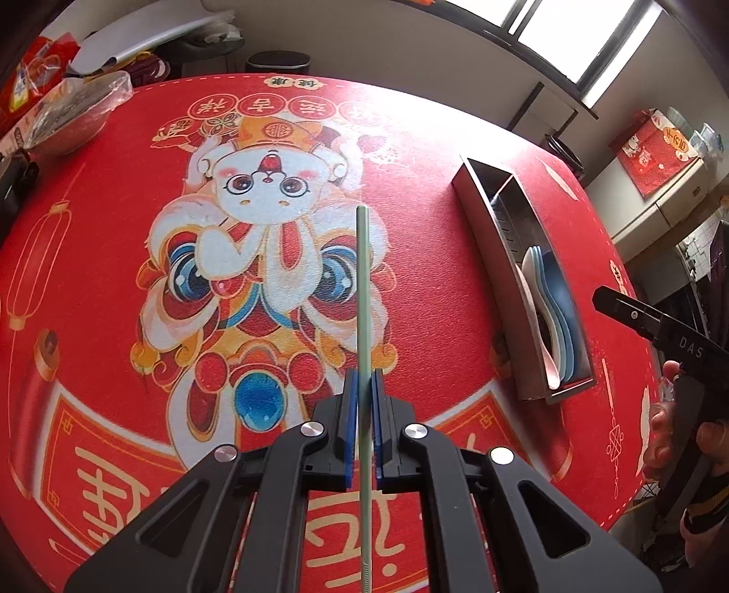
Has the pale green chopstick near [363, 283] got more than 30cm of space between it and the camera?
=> No
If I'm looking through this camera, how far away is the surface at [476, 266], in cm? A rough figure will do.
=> Estimated at 27cm.
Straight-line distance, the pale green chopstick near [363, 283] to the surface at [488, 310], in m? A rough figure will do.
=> Approximately 0.16m.
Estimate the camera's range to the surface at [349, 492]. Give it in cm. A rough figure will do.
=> 15cm.
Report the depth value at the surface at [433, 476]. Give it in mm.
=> 61mm from the camera.
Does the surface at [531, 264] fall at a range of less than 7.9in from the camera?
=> No
